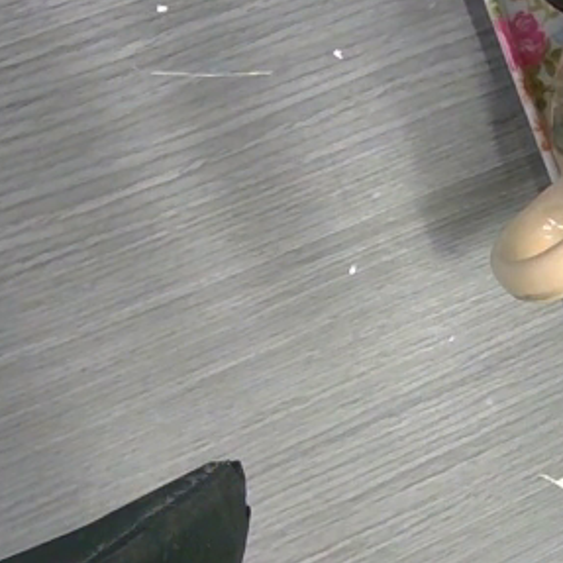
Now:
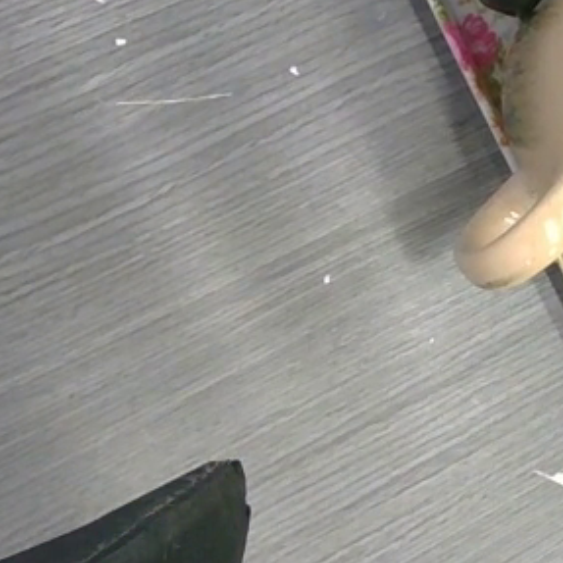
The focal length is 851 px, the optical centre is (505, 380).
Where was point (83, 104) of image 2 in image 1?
[117, 71]
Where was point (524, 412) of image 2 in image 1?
[536, 416]
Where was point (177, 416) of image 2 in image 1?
[189, 398]
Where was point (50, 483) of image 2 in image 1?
[54, 457]
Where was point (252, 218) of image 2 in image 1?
[282, 202]
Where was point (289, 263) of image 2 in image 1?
[316, 251]
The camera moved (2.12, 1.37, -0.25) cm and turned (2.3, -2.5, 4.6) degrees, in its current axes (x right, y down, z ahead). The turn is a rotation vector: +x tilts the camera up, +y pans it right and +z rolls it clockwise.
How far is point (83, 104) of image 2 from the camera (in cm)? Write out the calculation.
Match in image 1: (117, 71)
Lens distortion: small
With the camera's turn undone = (117, 71) rotated by (-2.3, 2.5, -4.6) degrees = (144, 144)
Disparity in x = 144 - 83 = 61 px
Pixels from centre = 144 - 505 = -361 px
Depth = (focal length * move right - pixels from centre * move ahead) / disparity = (851 * 2.12 - (-361) * (-0.25)) / 61 = (1804.12 - 90.25) / 61 = 1713.87 / 61 = 28.1 cm
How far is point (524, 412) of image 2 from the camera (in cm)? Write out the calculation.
Match in image 1: (536, 416)
Lens distortion: small
With the camera's turn undone = (536, 416) rotated by (-2.3, 2.5, -4.6) degrees = (578, 446)
Disparity in x = 578 - 524 = 54 px
Pixels from centre = 578 - 505 = 73 px
Depth = (focal length * move right - pixels from centre * move ahead) / disparity = (851 * 2.12 - 73 * (-0.25)) / 54 = (1804.12 - (-18.25)) / 54 = 1822.37 / 54 = 33.7 cm
